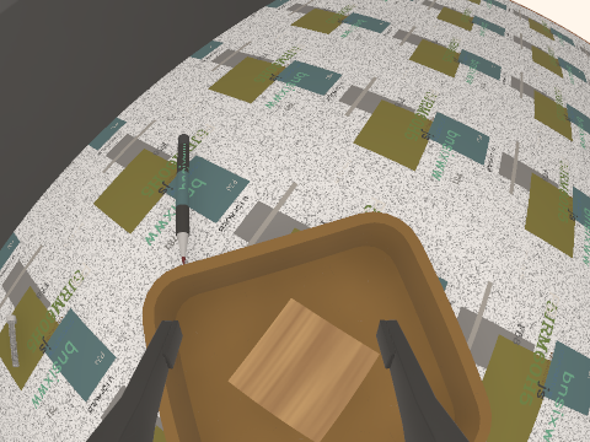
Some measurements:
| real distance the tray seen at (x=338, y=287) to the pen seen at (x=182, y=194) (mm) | 129 |
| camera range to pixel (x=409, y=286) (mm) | 187 |
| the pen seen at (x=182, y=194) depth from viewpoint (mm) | 227 |
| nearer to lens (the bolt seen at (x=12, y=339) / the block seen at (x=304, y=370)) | block |
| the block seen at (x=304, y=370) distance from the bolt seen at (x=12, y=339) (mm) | 231 |
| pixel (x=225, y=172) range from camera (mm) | 247 |
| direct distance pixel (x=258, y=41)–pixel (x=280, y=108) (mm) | 137 |
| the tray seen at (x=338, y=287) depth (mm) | 196 |
